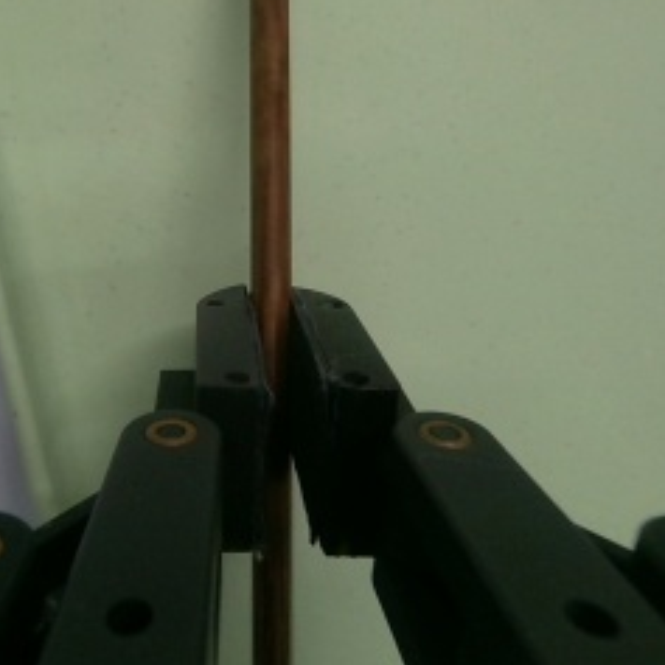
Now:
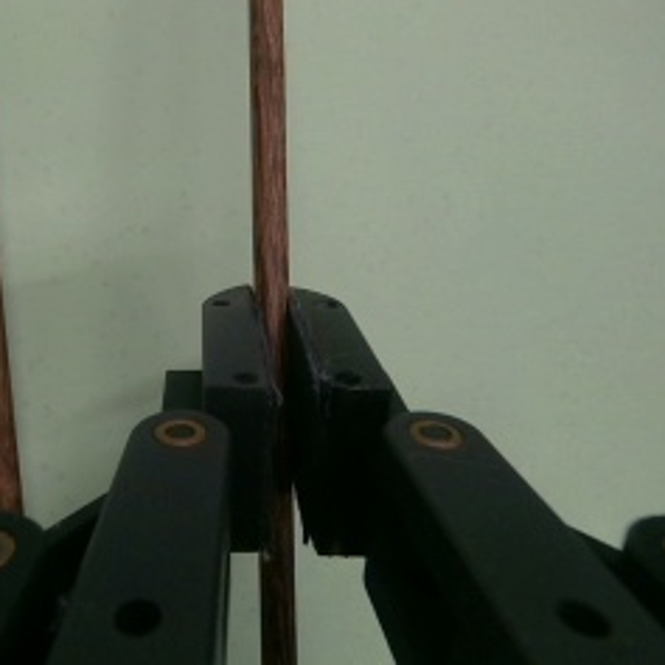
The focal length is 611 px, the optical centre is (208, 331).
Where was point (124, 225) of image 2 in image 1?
[401, 145]
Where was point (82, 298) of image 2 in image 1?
[359, 205]
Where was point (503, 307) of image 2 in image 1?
out of view
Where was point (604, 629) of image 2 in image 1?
on the gripper
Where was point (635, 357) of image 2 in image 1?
out of view
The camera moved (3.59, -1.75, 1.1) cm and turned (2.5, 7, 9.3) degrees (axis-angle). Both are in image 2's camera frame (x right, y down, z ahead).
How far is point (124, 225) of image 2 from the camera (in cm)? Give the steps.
Match in image 1: (401, 145)
Lens distortion: small
Without the rotation = (401, 145) rotated by (-2.5, -7, -9.3) degrees = (291, 157)
Shift in x = 291 - 124 = 167 px
Pixels from centre = 291 - 208 = 83 px
Depth = (focal length * move right - pixels from centre * move ahead) / shift = (611 * 3.59 - 83 * 1.1) / 167 = (2193.49 - 91.3) / 167 = 2102.19 / 167 = 12.6 cm
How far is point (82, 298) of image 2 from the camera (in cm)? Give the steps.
Match in image 1: (359, 205)
Lens distortion: small
Without the rotation = (359, 205) rotated by (-2.5, -7, -9.3) degrees = (262, 219)
Shift in x = 262 - 82 = 180 px
Pixels from centre = 262 - 208 = 54 px
Depth = (focal length * move right - pixels from centre * move ahead) / shift = (611 * 3.59 - 54 * 1.1) / 180 = (2193.49 - 59.4) / 180 = 2134.09 / 180 = 11.9 cm
